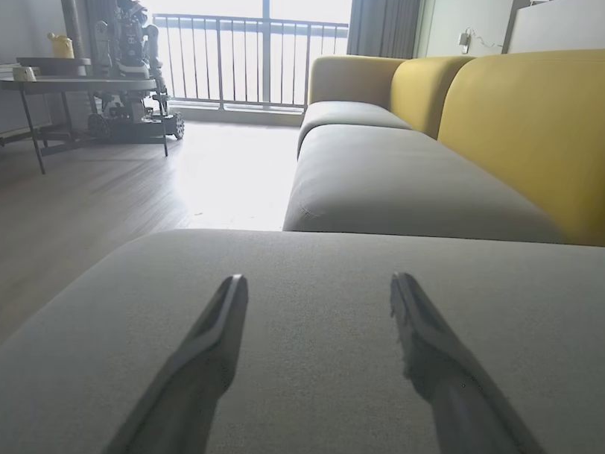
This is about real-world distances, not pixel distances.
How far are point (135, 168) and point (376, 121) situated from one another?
4.036 feet

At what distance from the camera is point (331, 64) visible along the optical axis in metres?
2.283

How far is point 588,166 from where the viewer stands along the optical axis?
2.163 ft

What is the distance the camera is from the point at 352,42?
2811mm

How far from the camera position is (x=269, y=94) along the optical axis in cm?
308.0

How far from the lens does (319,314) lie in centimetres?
34.8

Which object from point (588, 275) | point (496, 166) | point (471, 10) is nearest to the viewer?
point (588, 275)

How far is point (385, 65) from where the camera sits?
7.122ft

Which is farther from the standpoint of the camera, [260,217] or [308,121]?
[308,121]

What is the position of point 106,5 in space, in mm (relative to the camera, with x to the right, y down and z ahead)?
(-1443, -1630, 2651)

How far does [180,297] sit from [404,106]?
1771 mm

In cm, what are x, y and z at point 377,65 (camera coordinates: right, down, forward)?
(45.5, -98.2, 218.5)

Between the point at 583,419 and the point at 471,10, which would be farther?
the point at 471,10

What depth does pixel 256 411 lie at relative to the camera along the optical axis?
256 millimetres

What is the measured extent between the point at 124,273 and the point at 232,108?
285.9cm

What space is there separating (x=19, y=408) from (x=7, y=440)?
27 mm

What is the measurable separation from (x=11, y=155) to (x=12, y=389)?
2295 millimetres

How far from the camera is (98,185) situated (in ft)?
5.430

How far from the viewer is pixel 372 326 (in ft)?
1.085

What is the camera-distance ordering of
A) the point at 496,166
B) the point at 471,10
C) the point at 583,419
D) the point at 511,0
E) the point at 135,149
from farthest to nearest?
the point at 135,149, the point at 471,10, the point at 511,0, the point at 496,166, the point at 583,419

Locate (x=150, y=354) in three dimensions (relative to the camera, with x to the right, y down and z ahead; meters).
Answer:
(-0.128, 0.107, 0.307)

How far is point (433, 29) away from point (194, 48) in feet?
6.079
